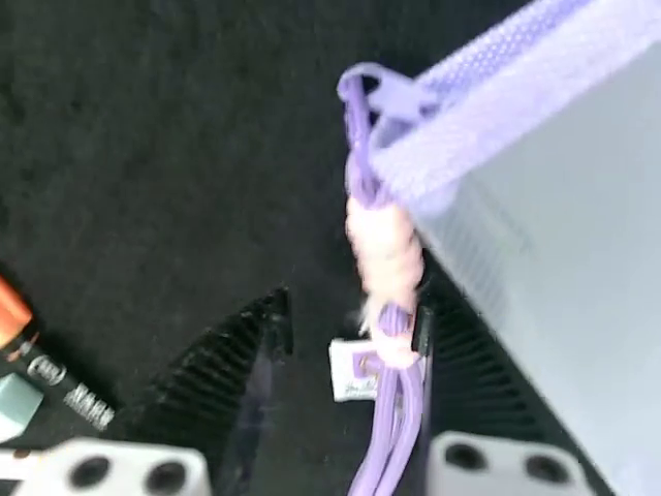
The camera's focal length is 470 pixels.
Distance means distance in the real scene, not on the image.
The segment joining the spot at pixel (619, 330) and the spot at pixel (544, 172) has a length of 6 centimetres.
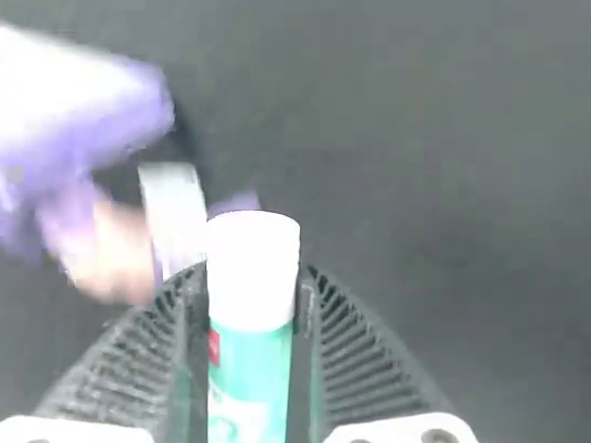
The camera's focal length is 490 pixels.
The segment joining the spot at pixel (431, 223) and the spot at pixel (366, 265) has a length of 4 centimetres.
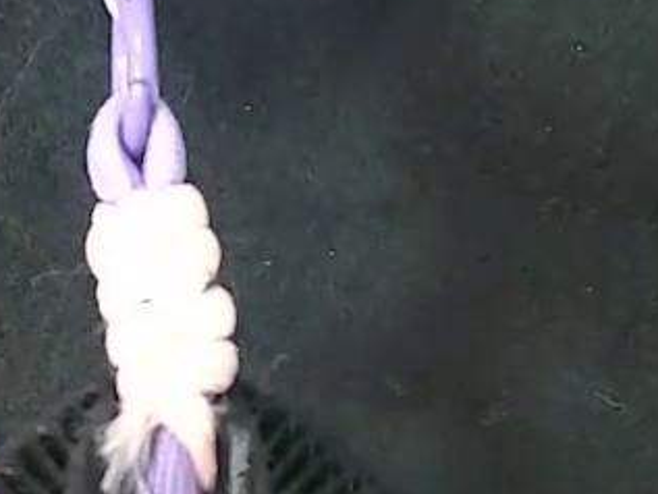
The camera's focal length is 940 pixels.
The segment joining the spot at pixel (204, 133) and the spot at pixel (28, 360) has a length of 6 centimetres.
